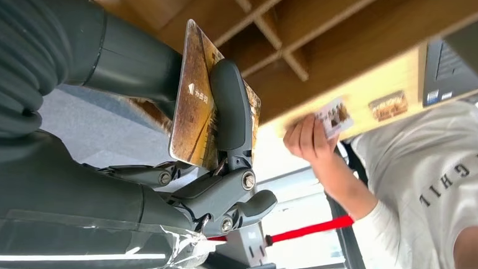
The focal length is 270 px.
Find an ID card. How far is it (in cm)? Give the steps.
Pixel: (334, 116)
Endpoints: (323, 124), (347, 111)
Size in pixels = √((347 − 323)² + (124 − 111)²) = 27 px
Real size ≈ 4.6 cm
Depth = focal length × real size ÷ size in pixels = 270 × 4.6 ÷ 27 = 46.0 cm
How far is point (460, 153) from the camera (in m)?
0.695
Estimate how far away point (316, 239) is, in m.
3.590
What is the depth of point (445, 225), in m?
0.665
